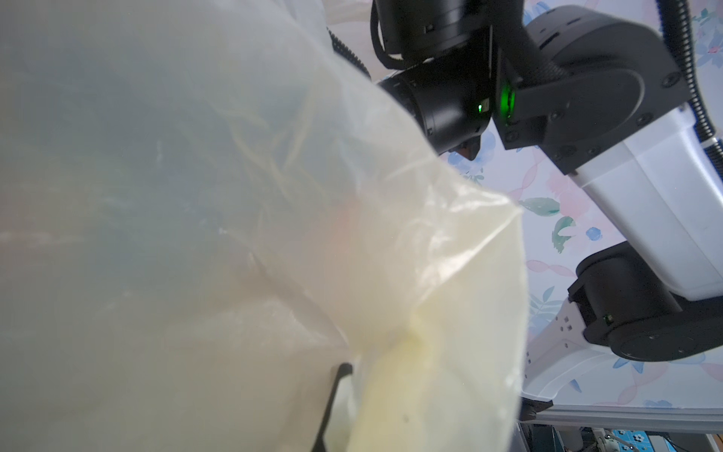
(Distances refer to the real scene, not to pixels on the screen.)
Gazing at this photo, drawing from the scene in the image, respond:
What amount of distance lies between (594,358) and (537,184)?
480mm

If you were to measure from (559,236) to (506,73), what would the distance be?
690 millimetres

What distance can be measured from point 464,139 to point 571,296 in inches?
10.80

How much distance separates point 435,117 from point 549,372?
0.41 metres

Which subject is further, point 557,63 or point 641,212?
point 641,212

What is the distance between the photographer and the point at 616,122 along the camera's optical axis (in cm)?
13.3

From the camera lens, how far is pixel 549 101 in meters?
0.13

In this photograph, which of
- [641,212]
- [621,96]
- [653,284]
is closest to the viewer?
[621,96]

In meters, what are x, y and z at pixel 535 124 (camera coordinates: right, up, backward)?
(0.099, 0.056, -0.140)

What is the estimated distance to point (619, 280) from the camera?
0.26 metres

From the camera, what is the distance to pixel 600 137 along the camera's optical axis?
143 mm

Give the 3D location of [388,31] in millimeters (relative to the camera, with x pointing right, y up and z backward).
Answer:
(18, 102, -137)

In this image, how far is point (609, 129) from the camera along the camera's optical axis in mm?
135

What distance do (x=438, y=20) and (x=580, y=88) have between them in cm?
7.7

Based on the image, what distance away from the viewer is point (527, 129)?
5.57 inches

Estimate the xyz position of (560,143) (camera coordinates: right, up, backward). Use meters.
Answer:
(0.116, 0.047, -0.143)

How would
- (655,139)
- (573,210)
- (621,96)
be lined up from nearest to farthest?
(621,96) → (655,139) → (573,210)

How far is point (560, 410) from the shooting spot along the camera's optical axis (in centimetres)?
66.5

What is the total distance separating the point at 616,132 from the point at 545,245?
2.120 ft

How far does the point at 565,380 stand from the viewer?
0.37 meters

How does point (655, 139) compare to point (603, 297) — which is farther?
point (603, 297)

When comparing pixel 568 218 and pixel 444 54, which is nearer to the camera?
pixel 444 54

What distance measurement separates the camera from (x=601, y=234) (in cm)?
60.6
